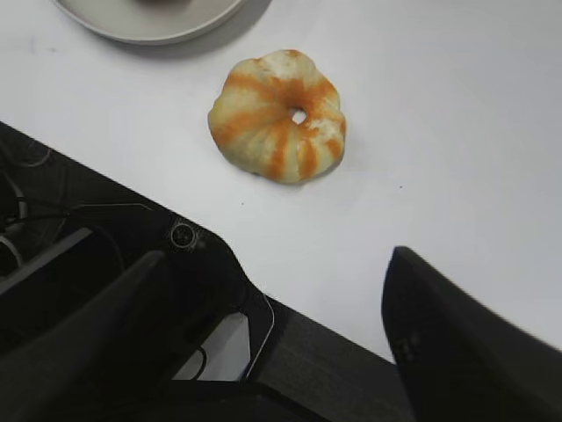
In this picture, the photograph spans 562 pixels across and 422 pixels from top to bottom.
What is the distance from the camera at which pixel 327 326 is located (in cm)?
34.3

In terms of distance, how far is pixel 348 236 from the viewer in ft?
1.144

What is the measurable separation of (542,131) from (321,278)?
212 millimetres

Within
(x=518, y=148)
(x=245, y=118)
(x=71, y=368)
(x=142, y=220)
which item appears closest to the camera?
(x=71, y=368)

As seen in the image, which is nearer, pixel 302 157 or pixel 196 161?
pixel 302 157

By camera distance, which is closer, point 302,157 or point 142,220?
point 302,157

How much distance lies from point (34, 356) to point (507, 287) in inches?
13.64

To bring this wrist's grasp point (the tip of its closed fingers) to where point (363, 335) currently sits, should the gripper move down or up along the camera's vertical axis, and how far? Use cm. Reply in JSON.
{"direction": "down", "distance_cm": 8.5}

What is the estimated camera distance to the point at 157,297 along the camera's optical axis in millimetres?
107

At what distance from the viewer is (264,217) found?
354 mm

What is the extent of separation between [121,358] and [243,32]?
0.330 meters

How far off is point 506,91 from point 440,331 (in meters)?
0.323

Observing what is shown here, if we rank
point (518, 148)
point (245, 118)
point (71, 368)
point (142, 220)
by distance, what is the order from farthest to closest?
point (142, 220), point (518, 148), point (245, 118), point (71, 368)

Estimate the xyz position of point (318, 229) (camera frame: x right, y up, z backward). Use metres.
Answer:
(0.029, -0.029, -0.350)

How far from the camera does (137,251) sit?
119.4 centimetres

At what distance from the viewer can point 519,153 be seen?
348mm

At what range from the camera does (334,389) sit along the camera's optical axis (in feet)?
4.125

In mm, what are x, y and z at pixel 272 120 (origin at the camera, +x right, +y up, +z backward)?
(-8, 54, -315)

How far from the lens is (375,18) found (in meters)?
0.364

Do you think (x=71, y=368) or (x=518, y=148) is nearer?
(x=71, y=368)

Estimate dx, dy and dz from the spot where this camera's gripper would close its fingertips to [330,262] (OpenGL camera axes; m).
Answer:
(0.040, -0.029, -0.226)

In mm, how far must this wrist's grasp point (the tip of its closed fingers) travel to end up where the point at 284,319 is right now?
1205

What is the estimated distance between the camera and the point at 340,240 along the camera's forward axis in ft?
1.144

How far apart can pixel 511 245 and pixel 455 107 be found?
118 mm

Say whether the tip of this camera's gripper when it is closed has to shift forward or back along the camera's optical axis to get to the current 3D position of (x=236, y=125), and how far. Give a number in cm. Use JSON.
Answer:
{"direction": "forward", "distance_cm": 19.0}

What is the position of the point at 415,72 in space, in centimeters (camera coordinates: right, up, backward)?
(11.0, 10.1, -35.8)
